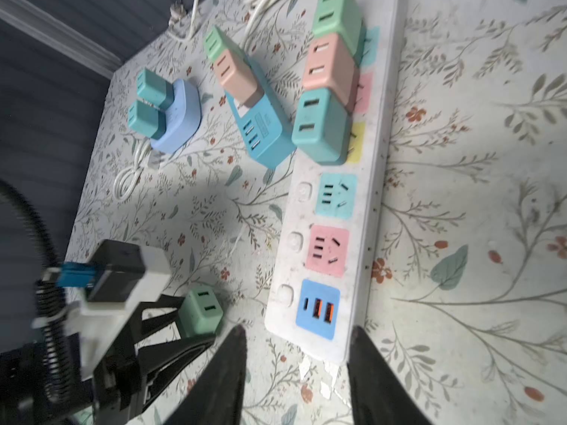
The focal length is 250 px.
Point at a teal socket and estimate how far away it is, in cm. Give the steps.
Position in the image: (334, 197)
Edge pixels: (333, 217), (340, 173)
Span in the image = √((340 - 333)² + (217 - 173)²) = 45 px
Real span ≈ 3.4 cm
Distance = focal length × real span / span in the image = 250 × 3.4 / 45 = 18.9 cm
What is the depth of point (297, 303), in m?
0.20
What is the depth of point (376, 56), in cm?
21.3
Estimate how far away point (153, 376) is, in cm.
20.9
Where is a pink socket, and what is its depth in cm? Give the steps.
Position in the image: (327, 251)
Edge pixels: (308, 247), (347, 254)
Span in the image = √((347 - 308)² + (254 - 247)²) = 40 px
Real span ≈ 3.3 cm
Distance = focal length × real span / span in the image = 250 × 3.3 / 40 = 20.6 cm
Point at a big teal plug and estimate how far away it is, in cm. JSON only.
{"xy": [321, 126], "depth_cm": 17.2}
